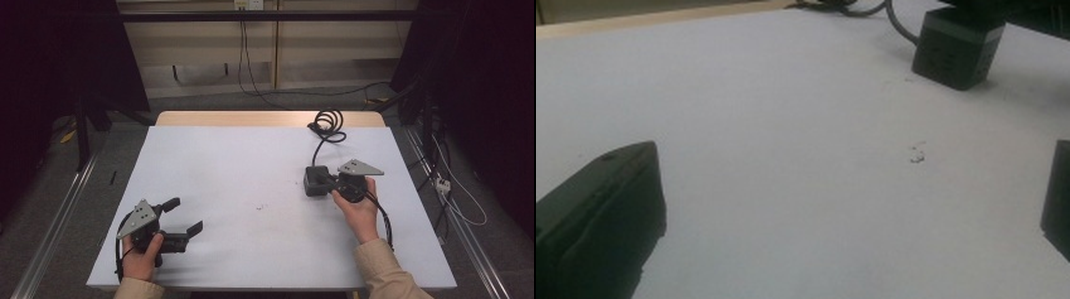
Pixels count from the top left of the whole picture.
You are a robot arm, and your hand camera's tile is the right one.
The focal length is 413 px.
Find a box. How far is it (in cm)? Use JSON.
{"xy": [959, 46], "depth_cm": 35.5}
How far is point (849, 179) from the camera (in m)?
0.244
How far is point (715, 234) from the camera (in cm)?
19.5
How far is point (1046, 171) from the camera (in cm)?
27.8
